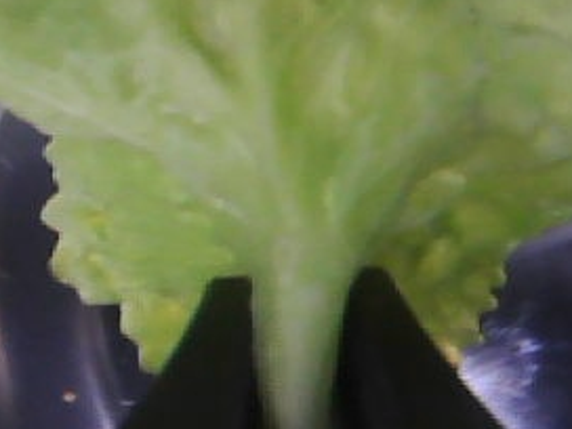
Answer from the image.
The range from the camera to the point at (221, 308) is 10.8 cm.
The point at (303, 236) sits 10.8 cm from the camera.
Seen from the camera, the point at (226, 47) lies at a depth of 10.9 cm.
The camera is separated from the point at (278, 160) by 10.8 cm.
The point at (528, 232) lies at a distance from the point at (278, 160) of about 4.0 cm.
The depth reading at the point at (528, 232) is 13.2 cm.
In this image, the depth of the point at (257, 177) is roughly 10.9 cm.
